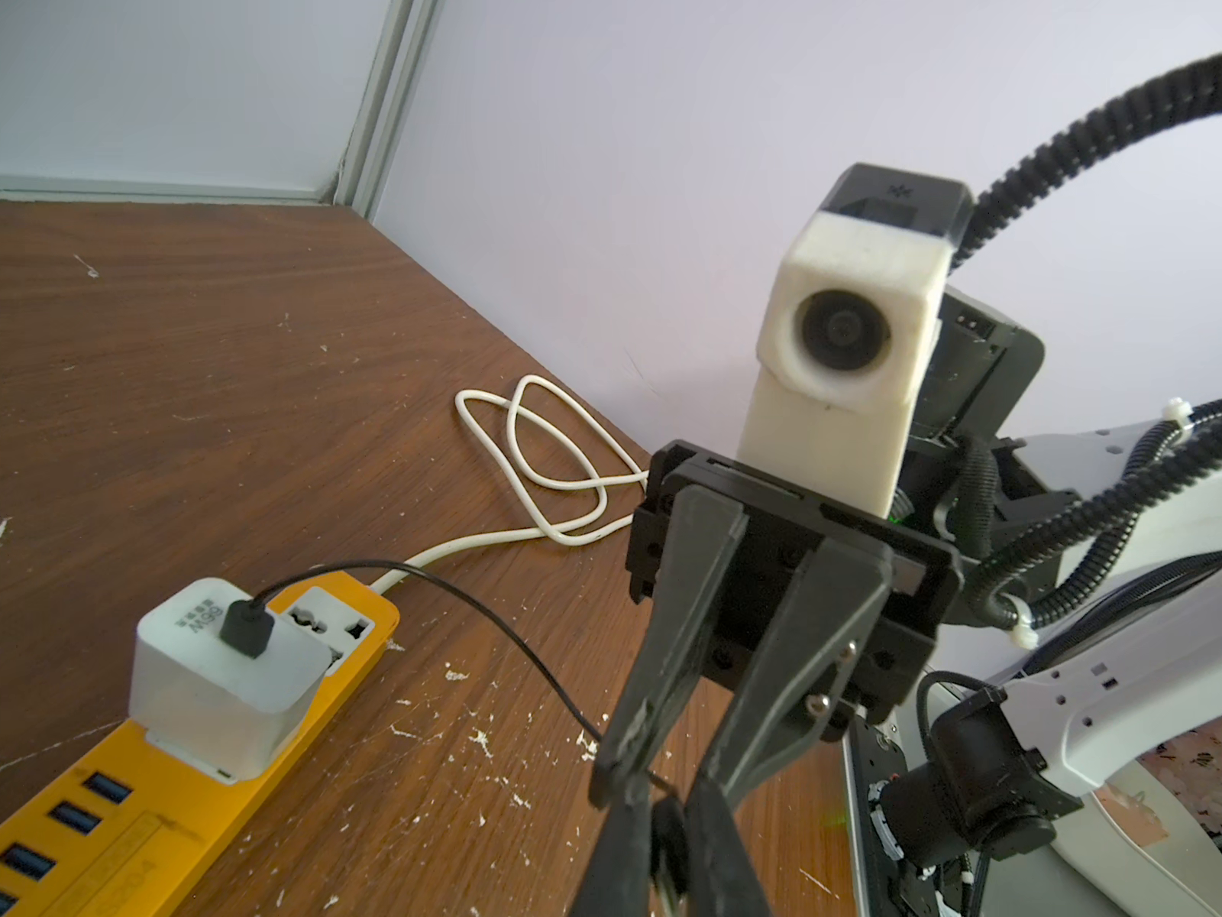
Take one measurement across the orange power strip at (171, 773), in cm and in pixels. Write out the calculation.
Actual span ≈ 5.4 cm
Endpoints: (128, 721), (229, 842)
Span in the image = √((229 - 128)² + (842 - 721)²) = 158 px
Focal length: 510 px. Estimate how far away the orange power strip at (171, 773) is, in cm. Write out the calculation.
Distance = focal length × actual span / span in the image = 510 × 5.4 / 158 = 17.4 cm
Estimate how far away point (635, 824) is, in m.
0.080
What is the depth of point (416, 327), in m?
0.497
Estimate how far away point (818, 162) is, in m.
0.486
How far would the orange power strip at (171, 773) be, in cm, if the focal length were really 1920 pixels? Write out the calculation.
Distance = focal length × actual span / span in the image = 1920 × 5.4 / 158 = 65.6 cm
